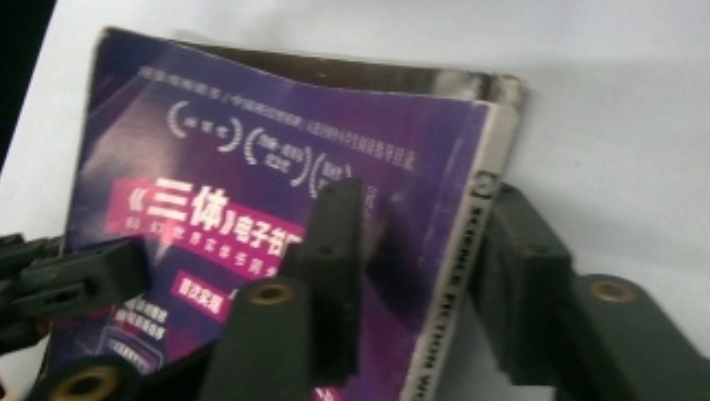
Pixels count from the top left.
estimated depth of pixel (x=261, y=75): 7 in
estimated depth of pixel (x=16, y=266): 8 in
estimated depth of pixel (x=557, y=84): 5 in
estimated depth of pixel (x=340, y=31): 7 in
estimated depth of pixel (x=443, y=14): 6 in
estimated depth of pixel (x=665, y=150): 4 in
